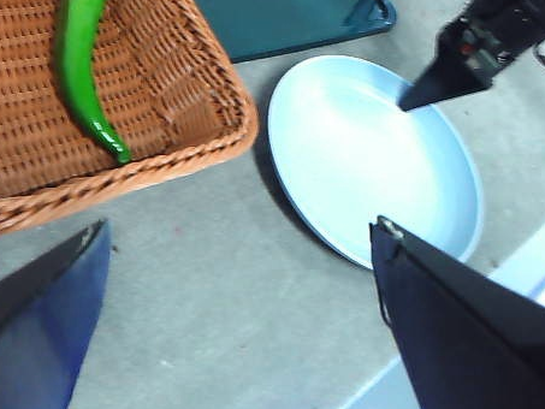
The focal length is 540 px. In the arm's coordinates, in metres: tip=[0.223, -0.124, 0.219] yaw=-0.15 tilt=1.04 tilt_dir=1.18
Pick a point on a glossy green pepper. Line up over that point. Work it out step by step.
Glossy green pepper: pixel (80, 53)
Going straight down, the gripper lands at: (94, 398)
Gap right in the picture ≈ -0.047 m
Gap up in the picture ≈ 0.194 m
Picture right, in the arm's axes = (cos(yaw), sin(yaw)) = (cos(-0.15), sin(-0.15)) = (0.989, -0.149)
Picture up, in the arm's axes = (-sin(yaw), cos(yaw)) = (0.149, 0.989)
Move = gap right × picture right + gap up × picture up = -0.047 × (0.989, -0.149) + 0.194 × (0.149, 0.989) = (-0.018, 0.199) m
Goal = tip + move = (0.223, -0.124) + (-0.018, 0.199) = (0.205, 0.075) m
Distance to move = √((-0.018)² + 0.199²) = 0.200 m
Lined up already (within 0.02 m)? 0.200 ≥ 0.02, so no
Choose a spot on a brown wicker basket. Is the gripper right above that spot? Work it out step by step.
Brown wicker basket: pixel (199, 126)
Going straight down, the gripper lands at: (94, 398)
Gap right in the picture ≈ 0.038 m
Gap up in the picture ≈ 0.163 m
Picture right, in the arm's axes = (cos(yaw), sin(yaw)) = (cos(-0.15), sin(-0.15)) = (0.989, -0.149)
Picture up, in the arm's axes = (-sin(yaw), cos(yaw)) = (0.149, 0.989)
Move = gap right × picture right + gap up × picture up = 0.038 × (0.989, -0.149) + 0.163 × (0.149, 0.989) = (0.062, 0.156) m
Goal = tip + move = (0.223, -0.124) + (0.062, 0.156) = (0.285, 0.032) m
Distance to move = √(0.062² + 0.156²) = 0.168 m
Lined up (within 0.02 m)? 0.168 ≥ 0.02, so no
